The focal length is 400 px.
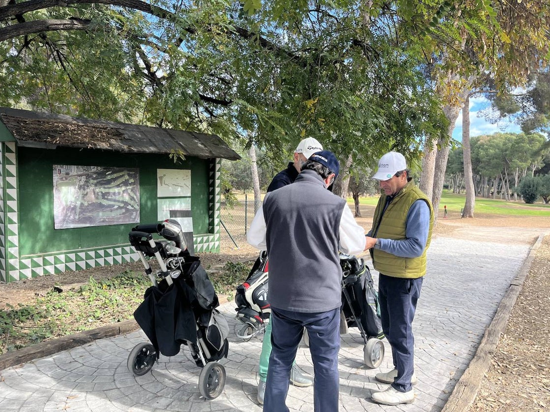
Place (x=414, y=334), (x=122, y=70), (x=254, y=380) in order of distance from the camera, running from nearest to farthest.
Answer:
(x=254, y=380) < (x=414, y=334) < (x=122, y=70)

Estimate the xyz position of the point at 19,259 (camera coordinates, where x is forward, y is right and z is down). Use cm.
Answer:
(709, -458, 97)

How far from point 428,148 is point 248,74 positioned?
3.12 m

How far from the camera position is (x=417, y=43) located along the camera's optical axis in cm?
550

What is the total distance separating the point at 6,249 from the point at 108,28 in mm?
4198

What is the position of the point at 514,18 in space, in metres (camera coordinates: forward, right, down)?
(5.28, 3.16, -2.48)

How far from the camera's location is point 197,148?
9351 mm

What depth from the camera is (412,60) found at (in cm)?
600

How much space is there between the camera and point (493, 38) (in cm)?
523

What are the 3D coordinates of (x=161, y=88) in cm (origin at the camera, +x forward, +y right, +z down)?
(630, -181, -187)

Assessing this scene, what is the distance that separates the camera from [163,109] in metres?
6.03

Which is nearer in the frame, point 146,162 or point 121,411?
point 121,411

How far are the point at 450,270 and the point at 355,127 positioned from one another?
5.71m

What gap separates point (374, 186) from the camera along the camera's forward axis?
3511 centimetres

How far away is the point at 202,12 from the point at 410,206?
4.79 metres

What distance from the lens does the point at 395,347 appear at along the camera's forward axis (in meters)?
3.38

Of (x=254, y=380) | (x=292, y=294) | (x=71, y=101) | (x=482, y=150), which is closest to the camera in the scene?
(x=292, y=294)

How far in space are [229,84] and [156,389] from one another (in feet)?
16.8

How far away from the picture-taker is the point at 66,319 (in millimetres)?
5232

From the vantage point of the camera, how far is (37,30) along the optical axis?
5.84m

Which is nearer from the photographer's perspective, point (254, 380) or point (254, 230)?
point (254, 230)

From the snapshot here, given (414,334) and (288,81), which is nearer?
(414,334)

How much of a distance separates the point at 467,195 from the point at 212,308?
93.7 feet
